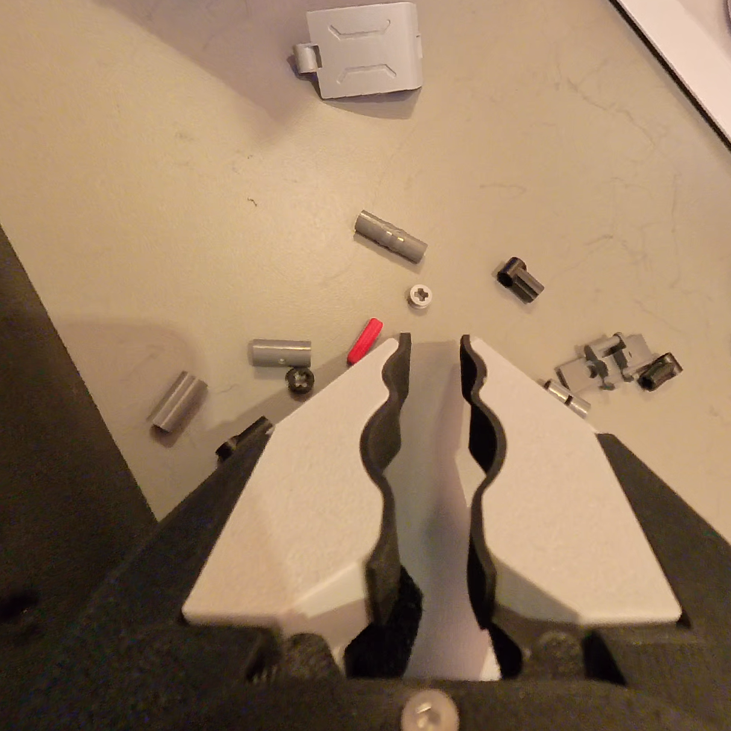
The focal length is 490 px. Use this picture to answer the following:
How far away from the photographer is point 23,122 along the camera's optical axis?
6.32 inches

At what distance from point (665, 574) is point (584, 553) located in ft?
0.036

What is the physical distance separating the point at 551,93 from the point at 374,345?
0.439 ft

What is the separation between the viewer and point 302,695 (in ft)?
0.168

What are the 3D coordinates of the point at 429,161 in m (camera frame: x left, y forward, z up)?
(-0.025, 0.178, 0.074)

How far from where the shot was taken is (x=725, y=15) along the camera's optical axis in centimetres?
21.9

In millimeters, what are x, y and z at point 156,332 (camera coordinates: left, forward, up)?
(57, 149, 9)

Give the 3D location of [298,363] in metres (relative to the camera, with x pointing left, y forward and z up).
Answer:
(0.018, 0.146, 0.000)

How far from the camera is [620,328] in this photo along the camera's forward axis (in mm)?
169

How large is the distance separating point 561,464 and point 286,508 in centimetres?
4.8

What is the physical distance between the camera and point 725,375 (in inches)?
6.69

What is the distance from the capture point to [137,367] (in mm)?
145

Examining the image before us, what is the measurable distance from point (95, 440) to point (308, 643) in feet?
0.312

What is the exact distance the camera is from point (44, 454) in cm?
12.2

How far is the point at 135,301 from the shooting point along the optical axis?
5.91 inches

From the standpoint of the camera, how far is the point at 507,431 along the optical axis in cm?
9.1
